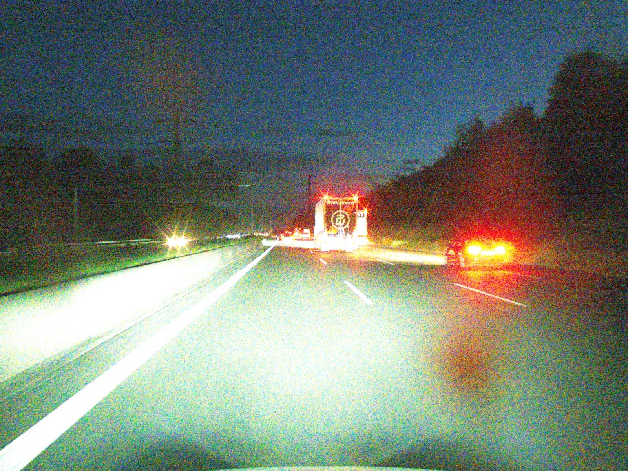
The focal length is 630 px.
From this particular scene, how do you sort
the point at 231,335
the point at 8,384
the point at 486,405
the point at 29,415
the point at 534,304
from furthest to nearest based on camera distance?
the point at 534,304 > the point at 231,335 > the point at 8,384 > the point at 486,405 > the point at 29,415

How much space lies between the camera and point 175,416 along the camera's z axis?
5366 millimetres

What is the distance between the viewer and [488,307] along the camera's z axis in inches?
543

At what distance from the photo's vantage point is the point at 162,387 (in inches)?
252

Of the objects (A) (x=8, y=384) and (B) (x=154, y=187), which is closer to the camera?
(A) (x=8, y=384)

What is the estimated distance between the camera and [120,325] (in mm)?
10637

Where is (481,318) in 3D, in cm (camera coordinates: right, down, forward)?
(313, 149, 1198)

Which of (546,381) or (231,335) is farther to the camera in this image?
(231,335)

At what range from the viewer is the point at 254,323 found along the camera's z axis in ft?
36.1

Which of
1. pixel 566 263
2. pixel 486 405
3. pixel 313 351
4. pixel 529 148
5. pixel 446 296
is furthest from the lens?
pixel 529 148

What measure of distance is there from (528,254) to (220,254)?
59.0 feet

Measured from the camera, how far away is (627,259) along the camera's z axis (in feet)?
84.7

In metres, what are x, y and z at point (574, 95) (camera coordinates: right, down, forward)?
(22.70, -11.68, 55.75)

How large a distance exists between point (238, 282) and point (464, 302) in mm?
7947

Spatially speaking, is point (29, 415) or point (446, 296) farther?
point (446, 296)

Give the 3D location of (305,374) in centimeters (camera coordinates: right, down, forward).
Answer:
(-9, 148, 708)

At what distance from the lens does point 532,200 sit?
54.1 m

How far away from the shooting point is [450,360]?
8056mm

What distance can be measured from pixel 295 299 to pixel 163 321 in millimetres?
4517

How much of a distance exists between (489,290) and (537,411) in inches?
503

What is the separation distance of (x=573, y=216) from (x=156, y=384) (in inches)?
1728

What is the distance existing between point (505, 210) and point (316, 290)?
4259cm

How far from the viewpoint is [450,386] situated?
21.7 ft
